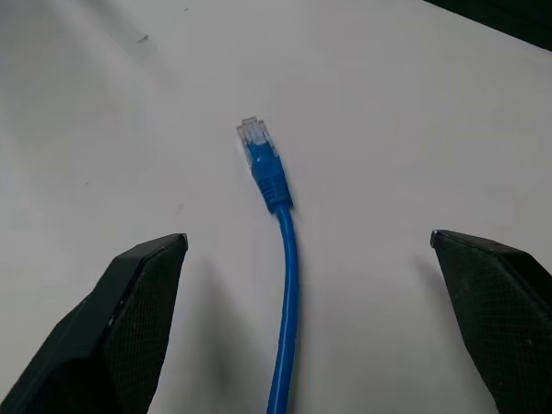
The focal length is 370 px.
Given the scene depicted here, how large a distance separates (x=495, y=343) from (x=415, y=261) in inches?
2.01

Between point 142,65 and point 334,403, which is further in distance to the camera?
point 142,65

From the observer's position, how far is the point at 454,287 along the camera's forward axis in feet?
0.298

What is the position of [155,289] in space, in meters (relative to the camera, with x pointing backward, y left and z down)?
(-0.076, 0.025, 0.018)

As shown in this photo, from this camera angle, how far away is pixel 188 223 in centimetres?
13.1

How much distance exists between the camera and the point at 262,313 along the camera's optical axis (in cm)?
11.4

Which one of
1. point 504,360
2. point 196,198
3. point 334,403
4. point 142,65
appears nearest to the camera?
point 504,360

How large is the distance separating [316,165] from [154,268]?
0.086m

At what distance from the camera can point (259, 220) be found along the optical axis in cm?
13.2

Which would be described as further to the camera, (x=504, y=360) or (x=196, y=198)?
(x=196, y=198)

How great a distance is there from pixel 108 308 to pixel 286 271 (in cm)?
6.4

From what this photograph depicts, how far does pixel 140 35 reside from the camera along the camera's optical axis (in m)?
0.186

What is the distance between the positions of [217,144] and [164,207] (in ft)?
0.114

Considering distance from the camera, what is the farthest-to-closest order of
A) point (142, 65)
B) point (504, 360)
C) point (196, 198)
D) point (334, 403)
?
point (142, 65) > point (196, 198) > point (334, 403) > point (504, 360)

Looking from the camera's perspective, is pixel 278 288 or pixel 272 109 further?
pixel 272 109

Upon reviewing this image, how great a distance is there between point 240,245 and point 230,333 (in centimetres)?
3.0

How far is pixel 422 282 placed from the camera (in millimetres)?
118

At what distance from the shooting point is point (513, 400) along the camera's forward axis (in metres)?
0.067

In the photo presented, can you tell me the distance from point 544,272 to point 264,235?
0.082m

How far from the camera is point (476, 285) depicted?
0.080m

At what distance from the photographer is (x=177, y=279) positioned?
9.1cm

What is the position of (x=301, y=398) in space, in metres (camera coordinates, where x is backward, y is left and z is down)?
(-0.101, -0.007, 0.054)

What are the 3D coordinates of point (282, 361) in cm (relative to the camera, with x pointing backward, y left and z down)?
(-10.1, -0.2, 4.3)
